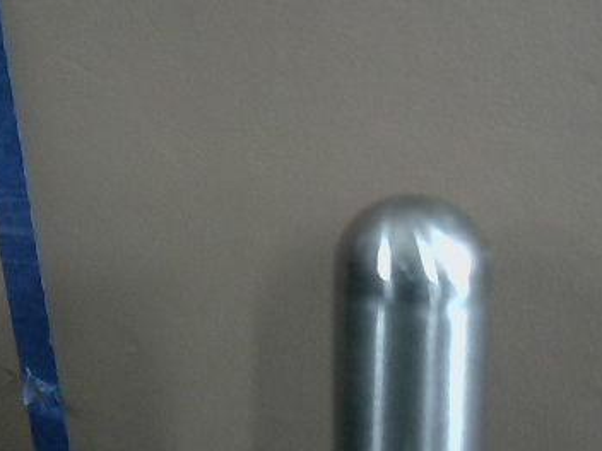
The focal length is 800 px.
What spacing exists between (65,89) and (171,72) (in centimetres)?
2.4

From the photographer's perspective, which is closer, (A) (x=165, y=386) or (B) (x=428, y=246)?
(B) (x=428, y=246)

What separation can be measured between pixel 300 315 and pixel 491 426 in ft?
0.150

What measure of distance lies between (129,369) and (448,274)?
0.259 feet

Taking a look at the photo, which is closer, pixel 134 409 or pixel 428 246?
pixel 428 246

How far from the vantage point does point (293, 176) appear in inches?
6.17

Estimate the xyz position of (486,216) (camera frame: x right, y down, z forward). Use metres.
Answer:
(0.035, -0.002, 0.149)

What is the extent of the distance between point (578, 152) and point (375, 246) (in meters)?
0.042

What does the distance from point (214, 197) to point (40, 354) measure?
0.204 ft

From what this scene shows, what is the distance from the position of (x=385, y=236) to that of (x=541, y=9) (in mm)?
51

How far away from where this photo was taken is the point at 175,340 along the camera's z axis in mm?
179

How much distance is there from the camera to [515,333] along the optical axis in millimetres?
157

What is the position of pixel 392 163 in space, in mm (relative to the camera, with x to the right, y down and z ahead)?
(17, -12, 150)

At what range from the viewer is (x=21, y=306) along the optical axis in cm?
18.7

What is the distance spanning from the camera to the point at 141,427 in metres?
0.191

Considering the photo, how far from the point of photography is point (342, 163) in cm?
15.3

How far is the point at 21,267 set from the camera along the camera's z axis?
18.3cm

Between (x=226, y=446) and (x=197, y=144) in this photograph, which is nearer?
(x=197, y=144)

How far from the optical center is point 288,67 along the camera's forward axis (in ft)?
0.487

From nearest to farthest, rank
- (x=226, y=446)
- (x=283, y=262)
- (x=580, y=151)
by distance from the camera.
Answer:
(x=580, y=151)
(x=283, y=262)
(x=226, y=446)

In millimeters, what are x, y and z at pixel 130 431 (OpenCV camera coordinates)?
(-39, 48, 192)

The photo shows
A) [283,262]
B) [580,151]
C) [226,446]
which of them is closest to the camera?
[580,151]

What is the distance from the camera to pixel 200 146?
160mm
